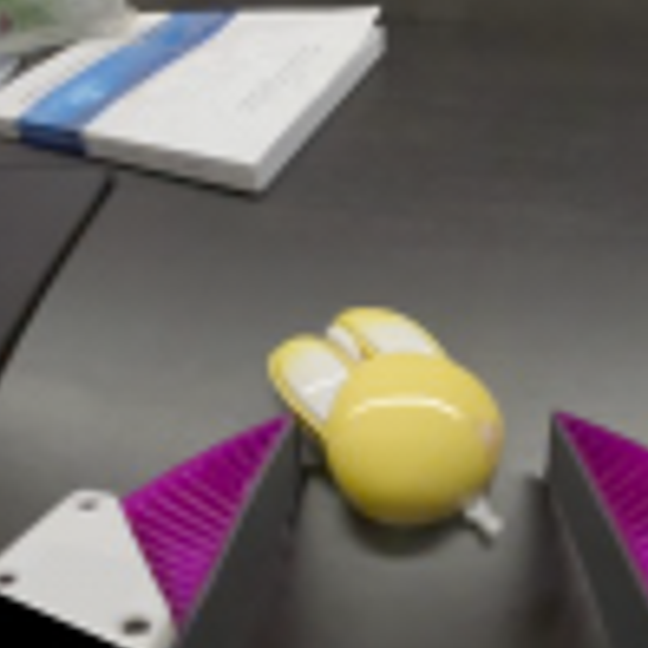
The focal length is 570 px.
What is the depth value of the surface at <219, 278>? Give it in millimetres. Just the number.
278

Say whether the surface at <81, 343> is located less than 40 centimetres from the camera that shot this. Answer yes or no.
Yes

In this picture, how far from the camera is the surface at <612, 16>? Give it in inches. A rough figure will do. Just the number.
18

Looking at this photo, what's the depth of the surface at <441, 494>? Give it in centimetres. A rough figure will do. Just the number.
17

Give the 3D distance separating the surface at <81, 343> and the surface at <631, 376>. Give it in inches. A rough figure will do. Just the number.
10

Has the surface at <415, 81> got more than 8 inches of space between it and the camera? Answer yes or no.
Yes

